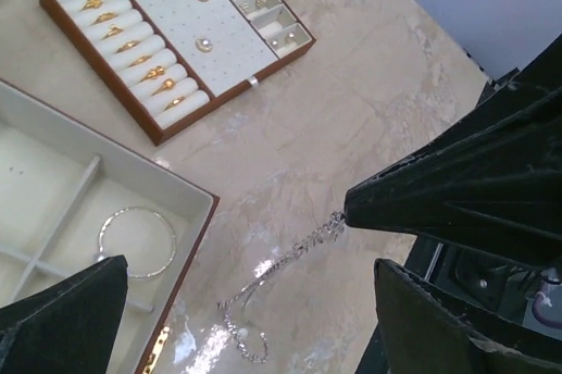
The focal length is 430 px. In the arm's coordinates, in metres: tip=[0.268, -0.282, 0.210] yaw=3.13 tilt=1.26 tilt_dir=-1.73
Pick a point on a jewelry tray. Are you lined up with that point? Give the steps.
Jewelry tray: pixel (162, 0)
Spot straight below the gripper: (167, 311)
Offset right in the image ≈ -0.024 m
Offset up in the image ≈ 0.276 m
Image right, in the arm's axes = (cos(yaw), sin(yaw)) = (cos(3.13), sin(3.13)) = (-1.000, 0.012)
Image up, in the arm's axes = (-sin(yaw), cos(yaw)) = (-0.012, -1.000)
Move = offset right * image right + offset up * image up = -0.024 * (-1.000, 0.012) + 0.276 * (-0.012, -1.000) = (0.021, -0.276) m
Goal = tip + move = (0.268, -0.282) + (0.021, -0.276) = (0.289, -0.558) m
Distance to move = sqrt(0.021^2 + (-0.276)^2) = 0.277 m
Lined up (within 0.02 m)? 0.277 >= 0.02, so no
